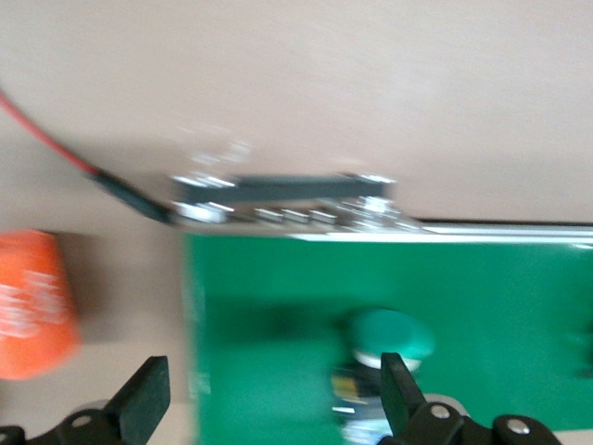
Which way should the green button at (x=389, y=338) slide to get closer to the centre of the photo, left or right? left
To drag the orange can at (x=32, y=302) toward the centre of the photo, which way should it be pulled, left or right? right
In the picture, if the green button at (x=389, y=338) slid a little to the right, would the sideways gap between the green button at (x=389, y=338) and the orange can at (x=32, y=302) widen? yes
